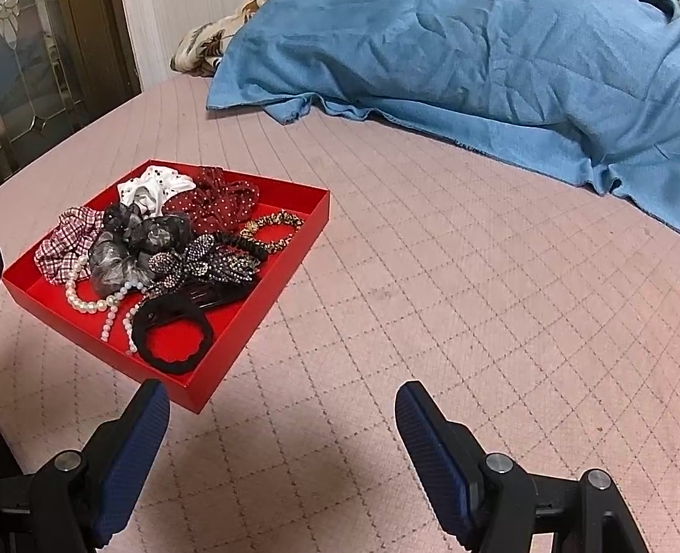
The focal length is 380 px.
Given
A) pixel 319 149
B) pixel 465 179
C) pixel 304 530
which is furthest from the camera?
pixel 319 149

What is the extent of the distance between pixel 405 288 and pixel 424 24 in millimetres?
489

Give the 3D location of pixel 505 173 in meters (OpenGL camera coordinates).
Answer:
(0.236, 0.142, -0.480)

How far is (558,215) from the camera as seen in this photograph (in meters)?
0.412

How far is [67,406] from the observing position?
0.206m

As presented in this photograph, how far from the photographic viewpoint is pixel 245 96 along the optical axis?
2.040ft

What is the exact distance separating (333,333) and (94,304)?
0.648ft

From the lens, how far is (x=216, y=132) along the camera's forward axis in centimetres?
55.2

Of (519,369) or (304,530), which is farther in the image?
(519,369)

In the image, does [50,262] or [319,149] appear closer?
[50,262]

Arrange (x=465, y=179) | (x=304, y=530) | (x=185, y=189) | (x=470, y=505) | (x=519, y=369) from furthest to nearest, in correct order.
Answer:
(x=465, y=179) → (x=185, y=189) → (x=519, y=369) → (x=304, y=530) → (x=470, y=505)

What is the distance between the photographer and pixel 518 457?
20.7cm

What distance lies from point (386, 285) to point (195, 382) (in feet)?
0.581

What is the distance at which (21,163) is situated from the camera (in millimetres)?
752

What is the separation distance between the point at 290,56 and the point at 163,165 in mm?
349

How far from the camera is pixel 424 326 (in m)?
0.288

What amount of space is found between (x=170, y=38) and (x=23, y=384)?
124.7 cm

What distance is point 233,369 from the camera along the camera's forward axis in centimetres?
24.6

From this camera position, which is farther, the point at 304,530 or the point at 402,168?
the point at 402,168

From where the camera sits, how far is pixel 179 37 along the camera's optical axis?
995 millimetres

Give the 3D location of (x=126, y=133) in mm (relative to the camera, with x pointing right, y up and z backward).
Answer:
(-380, 267, -573)

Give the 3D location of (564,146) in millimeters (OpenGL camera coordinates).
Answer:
(374, 209, -510)

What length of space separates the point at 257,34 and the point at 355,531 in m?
0.778
